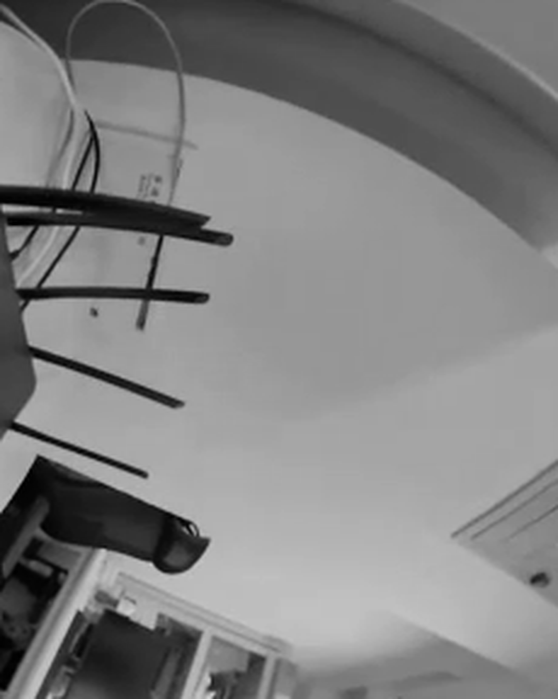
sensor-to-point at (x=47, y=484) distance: 87 cm.
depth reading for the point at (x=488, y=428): 63 cm.
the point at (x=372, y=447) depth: 69 cm.
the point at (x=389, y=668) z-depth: 151 cm.
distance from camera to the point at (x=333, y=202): 53 cm.
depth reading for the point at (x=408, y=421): 65 cm.
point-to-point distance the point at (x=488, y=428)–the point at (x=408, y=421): 14 cm.
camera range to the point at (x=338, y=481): 73 cm.
